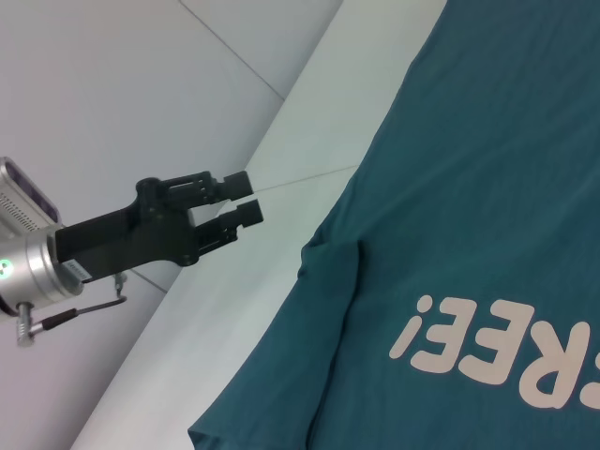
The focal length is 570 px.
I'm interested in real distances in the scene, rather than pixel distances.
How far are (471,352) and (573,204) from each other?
0.114 metres

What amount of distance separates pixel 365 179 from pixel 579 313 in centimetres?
30.0

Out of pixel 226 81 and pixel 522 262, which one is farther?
pixel 226 81

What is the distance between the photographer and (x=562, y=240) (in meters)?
0.350

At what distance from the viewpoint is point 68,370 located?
2.664 feet

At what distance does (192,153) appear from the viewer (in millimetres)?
907

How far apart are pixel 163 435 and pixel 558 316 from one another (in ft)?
1.396

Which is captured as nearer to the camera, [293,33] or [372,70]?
[372,70]

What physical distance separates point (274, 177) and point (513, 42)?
1.198ft

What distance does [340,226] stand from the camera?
21.98 inches

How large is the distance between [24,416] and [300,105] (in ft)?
1.958

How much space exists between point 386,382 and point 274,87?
70.1cm

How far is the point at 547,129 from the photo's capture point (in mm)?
423

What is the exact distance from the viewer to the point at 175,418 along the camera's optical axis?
59.0 centimetres

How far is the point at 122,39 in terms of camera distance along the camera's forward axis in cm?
83.6

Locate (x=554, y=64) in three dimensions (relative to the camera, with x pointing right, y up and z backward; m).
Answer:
(0.202, 0.132, -0.465)

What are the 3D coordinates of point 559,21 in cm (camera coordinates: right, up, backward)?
(22.0, 17.9, -49.6)

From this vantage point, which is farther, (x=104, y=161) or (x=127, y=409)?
(x=104, y=161)

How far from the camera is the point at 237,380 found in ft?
1.714

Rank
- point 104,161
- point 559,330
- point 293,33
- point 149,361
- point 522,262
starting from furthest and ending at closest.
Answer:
point 293,33
point 104,161
point 149,361
point 522,262
point 559,330

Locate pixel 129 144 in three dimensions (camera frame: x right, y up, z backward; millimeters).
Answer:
(-261, 123, -849)

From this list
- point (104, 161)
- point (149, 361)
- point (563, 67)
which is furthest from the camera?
point (104, 161)

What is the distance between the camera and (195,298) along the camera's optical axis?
746mm
